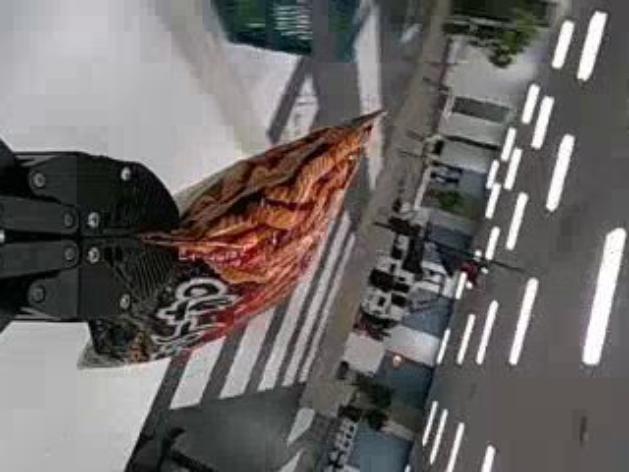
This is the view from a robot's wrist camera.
Input: Using depth, how far is point (158, 44) from point (362, 325)? Answer in meters. Leave out the unit.
Output: 10.16
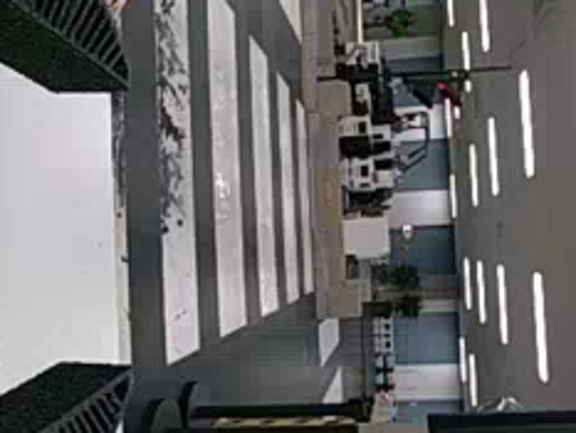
Input: Using depth, how far is point (8, 144) from point (426, 189)? Answer in meters. Leave out the unit.
Output: 12.67
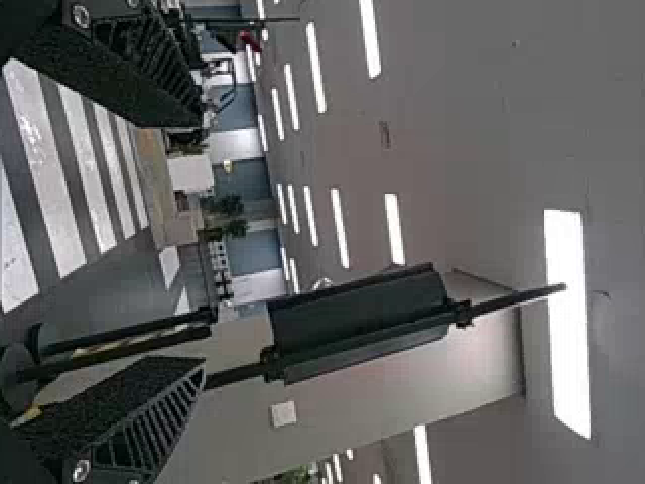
Input: Using depth, how far is point (589, 180) from point (331, 420)? Answer in meters. Leave out the unit.
Output: 1.83
